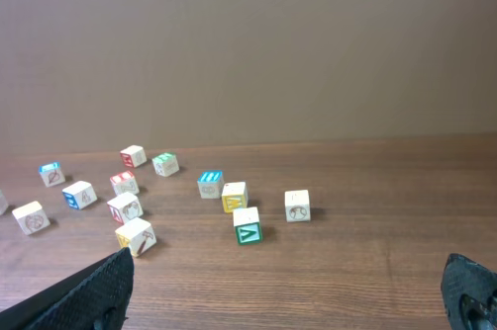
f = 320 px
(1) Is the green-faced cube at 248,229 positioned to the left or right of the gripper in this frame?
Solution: left
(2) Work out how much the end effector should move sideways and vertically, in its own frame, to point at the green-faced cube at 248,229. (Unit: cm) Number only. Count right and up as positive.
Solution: (-4.8, -16.6)
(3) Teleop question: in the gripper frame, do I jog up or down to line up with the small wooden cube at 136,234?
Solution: down
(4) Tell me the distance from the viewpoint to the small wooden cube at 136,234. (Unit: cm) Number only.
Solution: 36.7
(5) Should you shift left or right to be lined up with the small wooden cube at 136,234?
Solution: left
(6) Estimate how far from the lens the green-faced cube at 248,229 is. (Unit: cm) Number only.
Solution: 37.1
